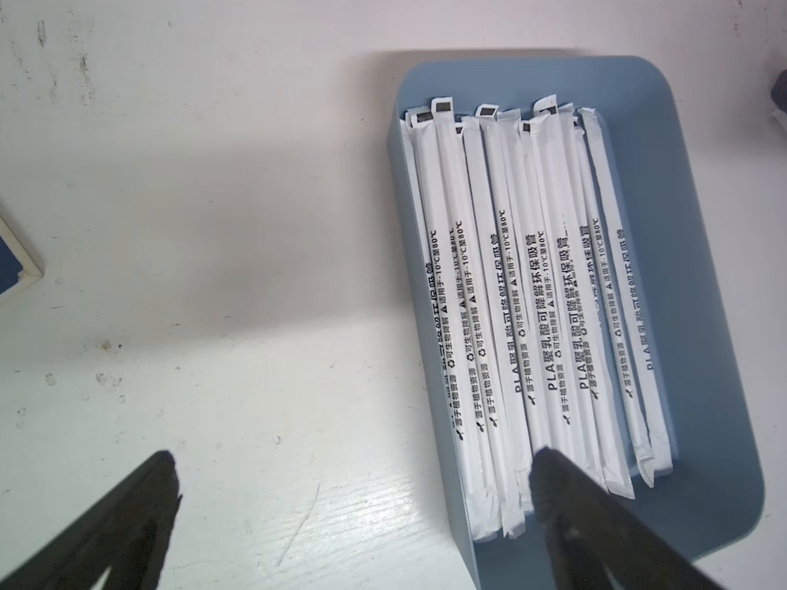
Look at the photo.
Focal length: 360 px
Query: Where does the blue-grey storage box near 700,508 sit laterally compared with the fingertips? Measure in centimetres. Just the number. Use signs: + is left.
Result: -20.4
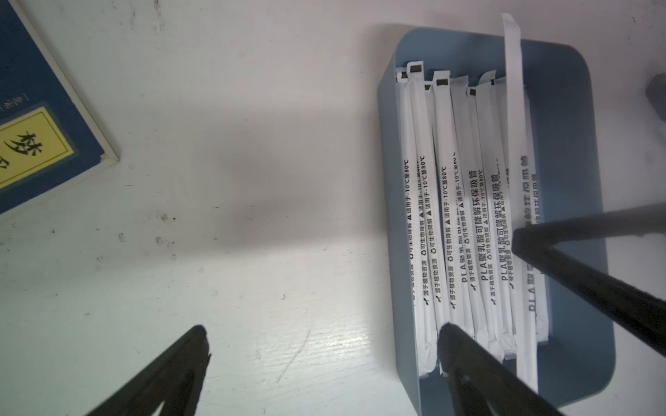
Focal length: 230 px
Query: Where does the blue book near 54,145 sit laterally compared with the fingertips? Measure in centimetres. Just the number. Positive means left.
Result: 16.5
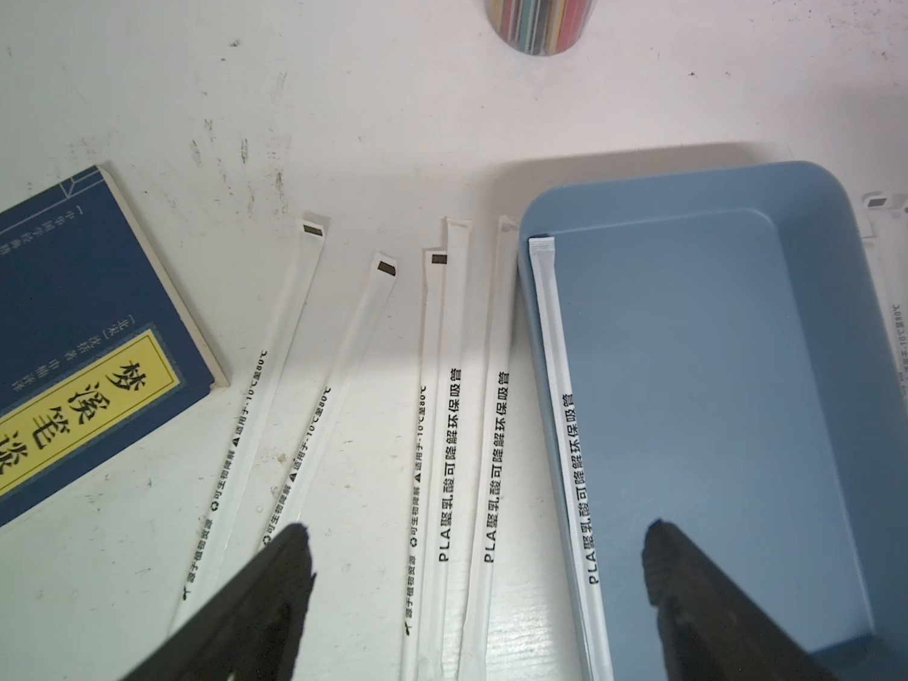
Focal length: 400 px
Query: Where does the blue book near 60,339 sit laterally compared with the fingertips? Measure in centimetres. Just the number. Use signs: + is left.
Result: 20.6
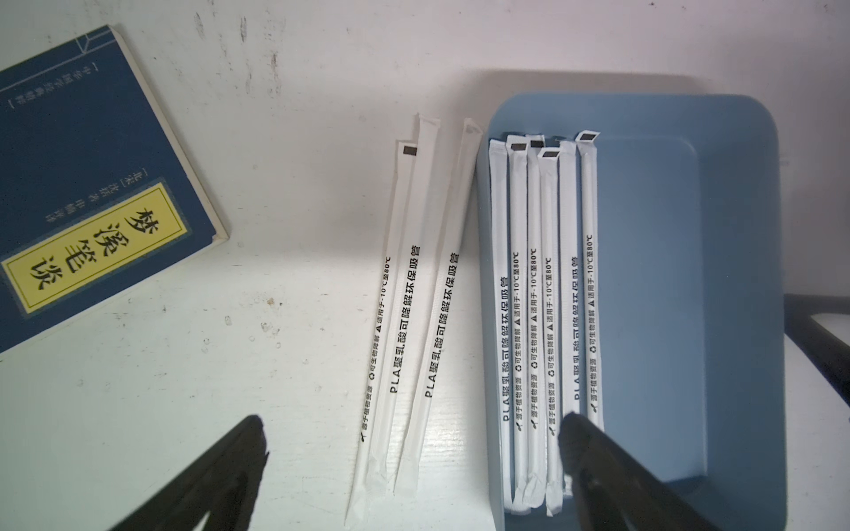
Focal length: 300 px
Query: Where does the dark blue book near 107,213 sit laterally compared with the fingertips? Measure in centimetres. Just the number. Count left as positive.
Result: 17.7
